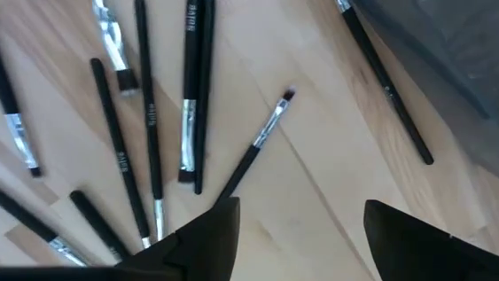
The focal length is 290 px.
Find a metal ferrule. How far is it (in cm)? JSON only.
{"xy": [13, 118], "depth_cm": 15.0}
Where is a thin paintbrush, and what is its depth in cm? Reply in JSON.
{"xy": [371, 51], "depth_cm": 15.4}
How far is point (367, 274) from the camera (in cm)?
20.8
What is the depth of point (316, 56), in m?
0.154
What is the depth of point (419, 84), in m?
0.164
